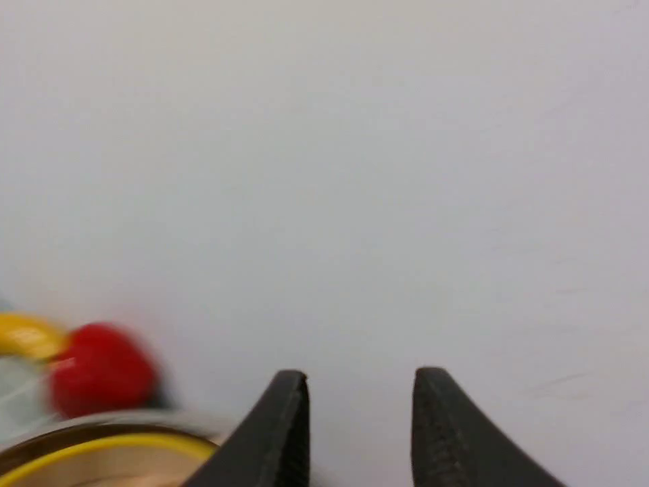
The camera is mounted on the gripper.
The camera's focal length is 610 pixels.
the point at [472, 132] distance to camera (meters) = 0.318
deeper object, the point at [463, 454] vs the point at [415, 74] = point at [415, 74]
line length the point at [463, 454] to the point at [415, 74] (meters) = 0.269
depth at the point at [198, 178] (meters) = 0.442
the point at [309, 278] to the point at [198, 178] dist (meters) = 0.108
the point at [472, 132] ↔ the point at [451, 217] distance (meters) = 0.050
the point at [451, 217] camera distance (meters) = 0.343
